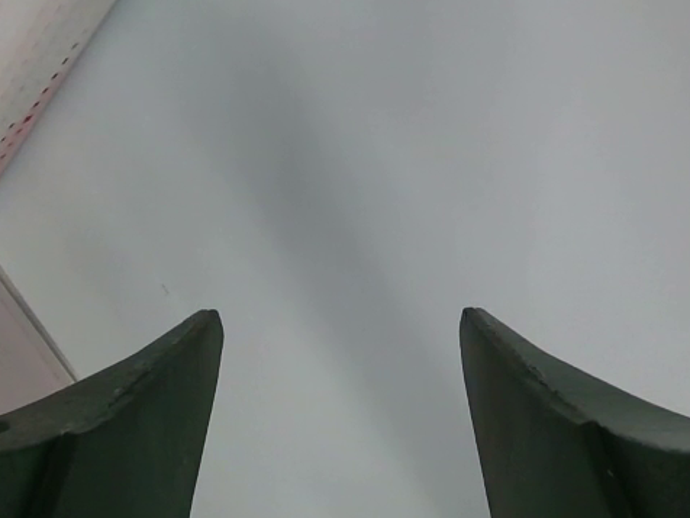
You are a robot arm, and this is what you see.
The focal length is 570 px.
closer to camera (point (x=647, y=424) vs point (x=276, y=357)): point (x=647, y=424)
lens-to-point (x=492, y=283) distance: 281 millimeters
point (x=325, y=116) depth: 277 millimeters
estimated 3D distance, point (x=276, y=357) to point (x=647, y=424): 274 millimeters
